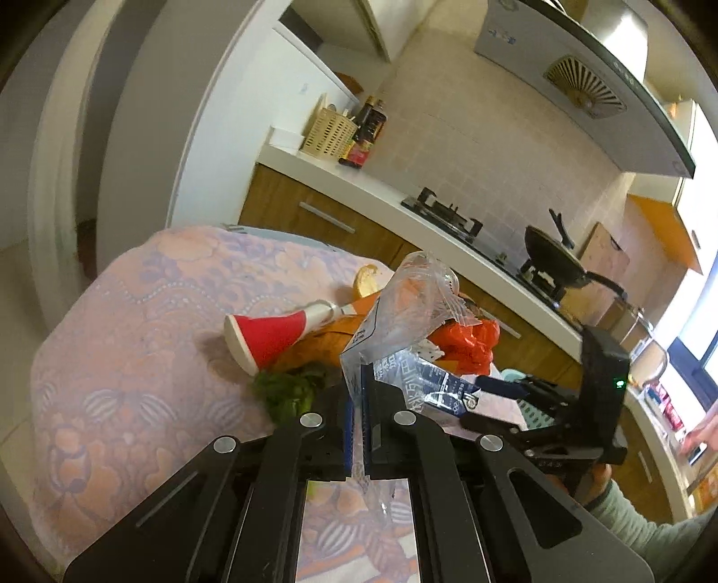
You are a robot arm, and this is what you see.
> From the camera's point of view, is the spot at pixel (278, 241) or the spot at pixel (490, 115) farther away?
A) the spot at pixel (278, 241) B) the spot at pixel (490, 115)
B)
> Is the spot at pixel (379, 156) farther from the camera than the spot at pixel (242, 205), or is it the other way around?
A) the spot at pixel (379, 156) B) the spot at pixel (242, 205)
A)
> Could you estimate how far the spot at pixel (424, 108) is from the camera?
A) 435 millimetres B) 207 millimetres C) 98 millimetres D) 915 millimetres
D)
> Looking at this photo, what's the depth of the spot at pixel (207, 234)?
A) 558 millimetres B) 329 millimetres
B)
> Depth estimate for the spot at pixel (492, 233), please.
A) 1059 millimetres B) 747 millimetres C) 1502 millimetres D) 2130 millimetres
A)
